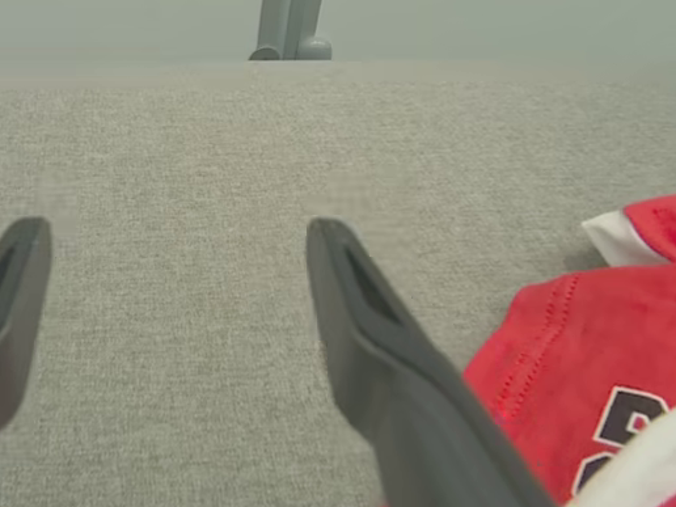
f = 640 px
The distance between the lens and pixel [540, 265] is 27.6 centimetres.
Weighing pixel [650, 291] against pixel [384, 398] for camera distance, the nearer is pixel [384, 398].
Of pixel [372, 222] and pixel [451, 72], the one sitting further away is pixel [451, 72].
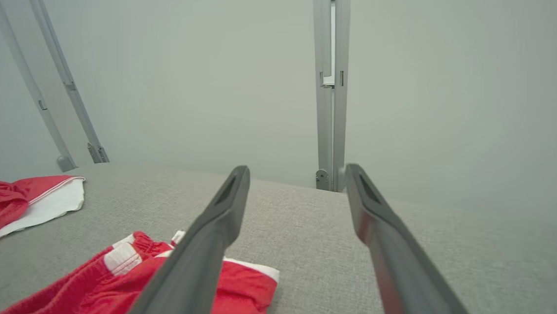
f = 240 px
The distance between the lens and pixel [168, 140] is 87.9 centimetres.
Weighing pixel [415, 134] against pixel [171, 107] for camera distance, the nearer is pixel [415, 134].
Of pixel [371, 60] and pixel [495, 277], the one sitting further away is pixel [371, 60].
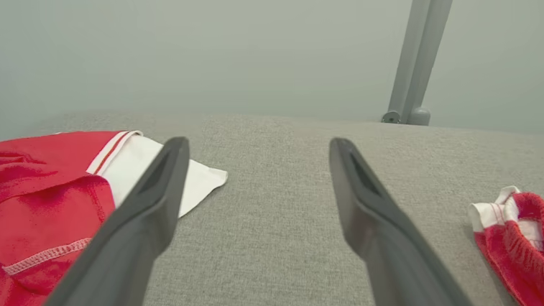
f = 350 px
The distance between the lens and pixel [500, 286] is 23.4 centimetres.
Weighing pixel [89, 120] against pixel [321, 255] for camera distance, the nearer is pixel [321, 255].
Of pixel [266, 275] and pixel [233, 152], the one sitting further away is pixel [233, 152].
